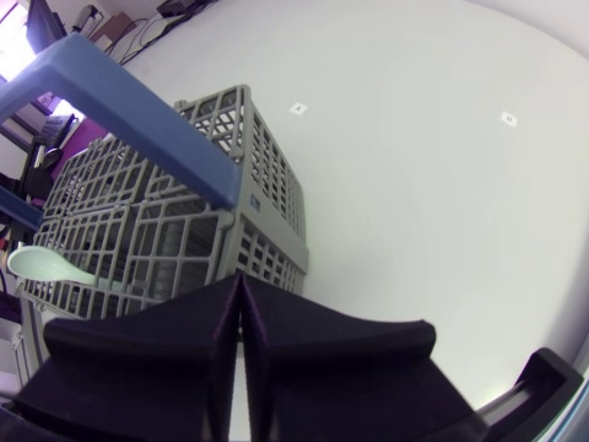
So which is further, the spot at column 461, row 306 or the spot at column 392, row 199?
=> The spot at column 392, row 199.
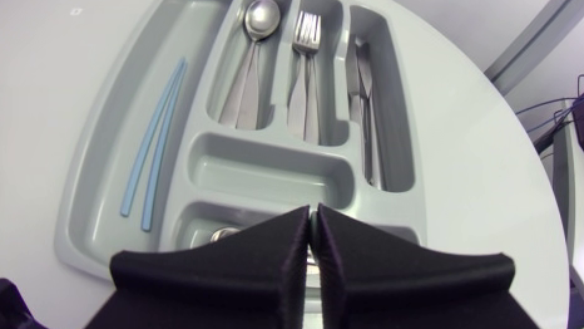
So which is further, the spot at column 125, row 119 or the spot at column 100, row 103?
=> The spot at column 125, row 119.
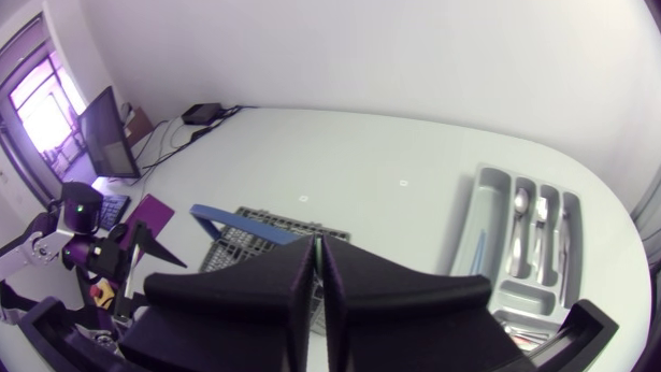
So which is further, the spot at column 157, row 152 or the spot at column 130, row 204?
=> The spot at column 157, row 152.
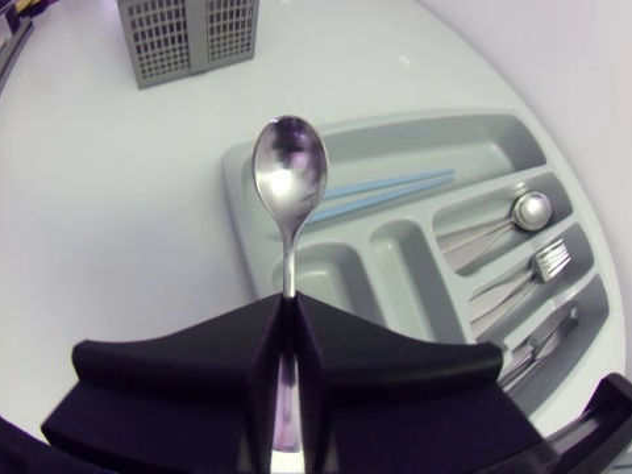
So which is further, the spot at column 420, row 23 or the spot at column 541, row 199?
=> The spot at column 420, row 23.
